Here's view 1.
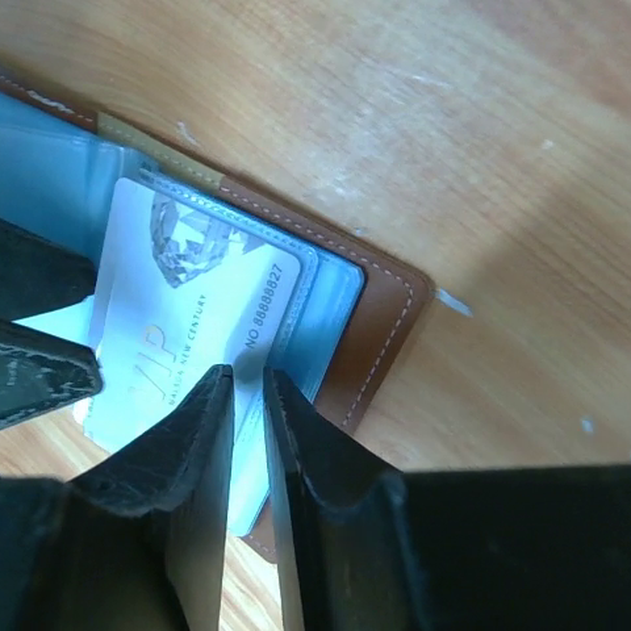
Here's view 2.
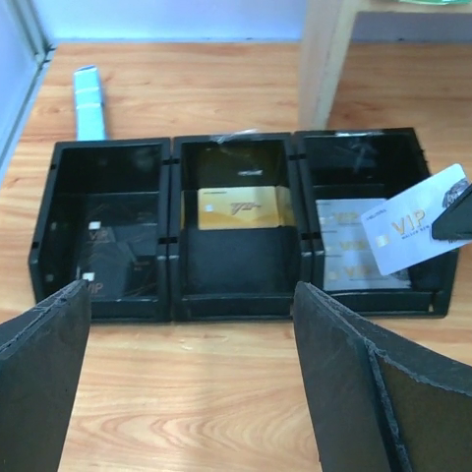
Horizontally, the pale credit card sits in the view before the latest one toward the left.
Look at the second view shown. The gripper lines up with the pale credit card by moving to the right.
